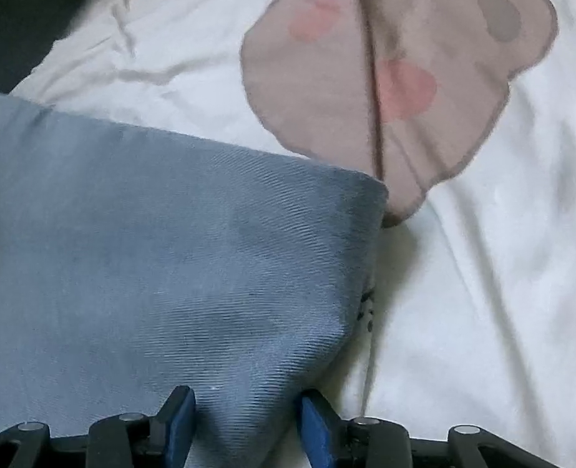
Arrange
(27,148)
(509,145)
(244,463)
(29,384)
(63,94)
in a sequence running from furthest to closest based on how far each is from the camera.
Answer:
(63,94)
(27,148)
(29,384)
(509,145)
(244,463)

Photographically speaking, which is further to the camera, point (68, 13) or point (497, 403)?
point (68, 13)

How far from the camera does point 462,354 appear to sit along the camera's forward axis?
14.0cm

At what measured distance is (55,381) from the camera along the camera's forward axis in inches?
7.64

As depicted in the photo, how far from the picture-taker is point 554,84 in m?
0.166

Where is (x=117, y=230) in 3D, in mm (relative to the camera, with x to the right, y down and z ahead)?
(-80, -3, 208)

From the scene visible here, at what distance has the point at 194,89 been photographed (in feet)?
0.873

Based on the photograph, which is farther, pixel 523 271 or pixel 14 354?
pixel 14 354

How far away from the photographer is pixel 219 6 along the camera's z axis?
0.978 ft

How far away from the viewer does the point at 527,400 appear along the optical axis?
0.403 feet

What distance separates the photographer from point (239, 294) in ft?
0.522

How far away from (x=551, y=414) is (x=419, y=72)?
0.494 feet

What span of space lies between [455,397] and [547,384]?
3.1 cm

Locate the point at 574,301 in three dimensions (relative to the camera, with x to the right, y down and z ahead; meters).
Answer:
(0.094, 0.019, 0.129)

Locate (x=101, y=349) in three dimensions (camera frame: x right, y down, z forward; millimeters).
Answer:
(-81, 49, 187)

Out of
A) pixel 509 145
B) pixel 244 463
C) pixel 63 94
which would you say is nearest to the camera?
pixel 244 463

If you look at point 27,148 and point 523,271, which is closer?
point 523,271

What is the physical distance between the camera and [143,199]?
0.671ft

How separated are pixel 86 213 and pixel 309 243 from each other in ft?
0.431

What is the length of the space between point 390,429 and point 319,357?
0.051 meters

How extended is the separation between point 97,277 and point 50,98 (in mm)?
239

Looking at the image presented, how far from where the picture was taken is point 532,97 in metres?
0.168

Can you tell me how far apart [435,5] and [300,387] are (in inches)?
7.81
